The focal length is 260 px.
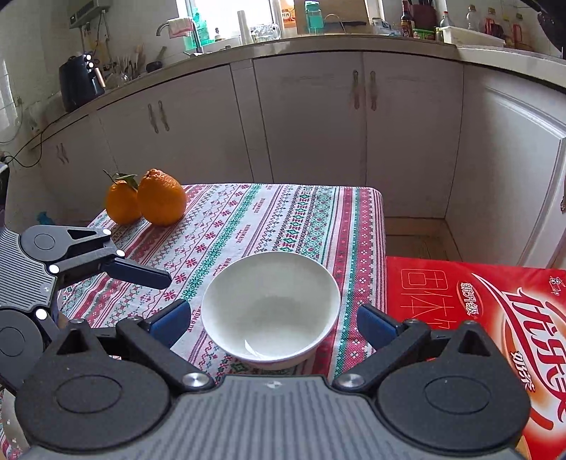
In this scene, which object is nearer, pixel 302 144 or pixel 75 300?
pixel 75 300

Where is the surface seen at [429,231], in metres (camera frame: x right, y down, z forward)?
(0.695, -0.052, 1.036)

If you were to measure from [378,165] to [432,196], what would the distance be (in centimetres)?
27.8

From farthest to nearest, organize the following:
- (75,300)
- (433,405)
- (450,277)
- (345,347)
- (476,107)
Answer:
1. (476,107)
2. (75,300)
3. (450,277)
4. (345,347)
5. (433,405)

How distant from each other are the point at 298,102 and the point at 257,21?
71.1 cm

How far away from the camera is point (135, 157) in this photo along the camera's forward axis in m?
1.119

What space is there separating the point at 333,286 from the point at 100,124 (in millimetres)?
1380

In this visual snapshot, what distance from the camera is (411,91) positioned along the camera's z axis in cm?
70.4

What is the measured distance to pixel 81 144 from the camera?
43.66 inches

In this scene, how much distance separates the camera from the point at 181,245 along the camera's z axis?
0.363 m

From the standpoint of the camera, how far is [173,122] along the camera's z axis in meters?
0.974

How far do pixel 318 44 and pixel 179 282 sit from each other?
814 millimetres

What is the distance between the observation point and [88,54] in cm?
86.2

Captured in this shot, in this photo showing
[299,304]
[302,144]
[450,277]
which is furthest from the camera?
[302,144]

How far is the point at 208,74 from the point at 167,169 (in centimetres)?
50.0

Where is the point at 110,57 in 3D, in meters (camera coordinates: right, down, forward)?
(-1.083, -1.230, 1.166)

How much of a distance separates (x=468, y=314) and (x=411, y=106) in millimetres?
811

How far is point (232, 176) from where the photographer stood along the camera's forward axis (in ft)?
3.623

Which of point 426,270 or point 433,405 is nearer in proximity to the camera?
point 433,405

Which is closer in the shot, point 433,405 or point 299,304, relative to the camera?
point 433,405

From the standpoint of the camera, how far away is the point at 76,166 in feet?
4.004

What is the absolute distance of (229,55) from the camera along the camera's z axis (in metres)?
0.738

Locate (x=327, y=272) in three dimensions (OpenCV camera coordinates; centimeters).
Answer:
(4.4, 2.5, 21.7)
